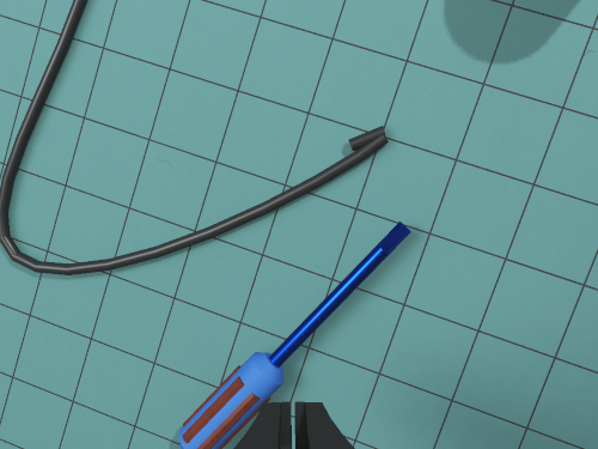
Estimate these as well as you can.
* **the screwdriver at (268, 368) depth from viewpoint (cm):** 18
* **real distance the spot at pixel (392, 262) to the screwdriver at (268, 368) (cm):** 5
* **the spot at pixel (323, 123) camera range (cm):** 18
